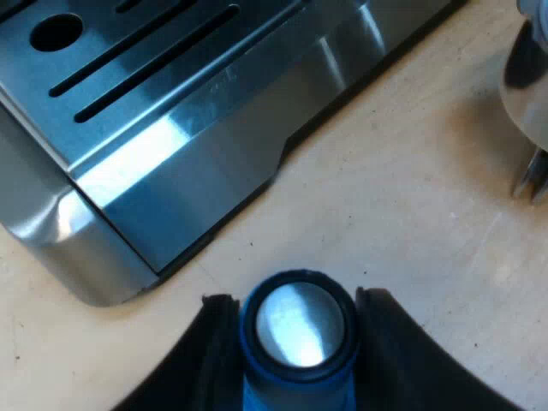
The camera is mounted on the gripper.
- What's the spatial distance between pixel (463, 140) and the blue tamper at (298, 330)? (in centimeters)
- 13.9 cm
- Check whether the distance from the camera to the blue tamper at (298, 330) exceeds 6 cm.
- yes
- Quick one: depth of pixel (463, 140)? (in centimeters)
- 21.1 cm
- Quick one: depth of pixel (157, 339)? (in centimeters)
- 18.3 cm
- Pixel (103, 111) — depth? (in centimeters)
- 16.1 cm
- I want to know how far pixel (435, 125) is from the camera. (in centimeters)
- 21.6 cm
- which is nearer, pixel (344, 381) or pixel (71, 398)
- pixel (344, 381)
- How much distance separates the camera from pixel (288, 194)? (in centimeters)
- 20.7 cm
